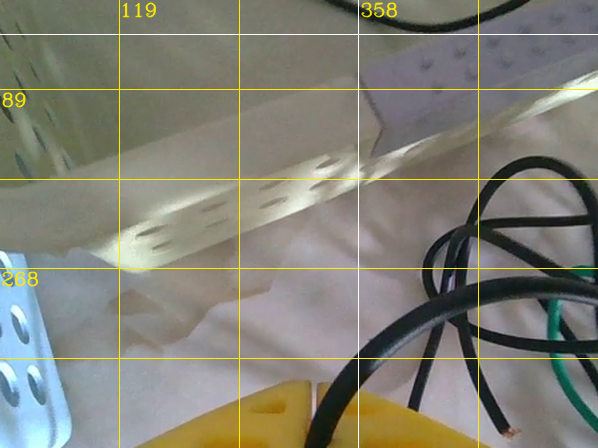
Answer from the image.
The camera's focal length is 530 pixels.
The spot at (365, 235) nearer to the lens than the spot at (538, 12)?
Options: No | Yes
No
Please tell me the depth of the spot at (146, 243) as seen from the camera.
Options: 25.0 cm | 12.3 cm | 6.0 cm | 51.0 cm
12.3 cm
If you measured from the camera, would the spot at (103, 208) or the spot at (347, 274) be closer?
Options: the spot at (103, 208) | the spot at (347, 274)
the spot at (103, 208)
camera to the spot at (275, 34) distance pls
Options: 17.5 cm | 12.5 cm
17.5 cm
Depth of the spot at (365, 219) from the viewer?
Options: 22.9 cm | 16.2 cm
16.2 cm
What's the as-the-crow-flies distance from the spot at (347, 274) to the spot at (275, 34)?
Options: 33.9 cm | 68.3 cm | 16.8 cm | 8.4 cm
8.4 cm
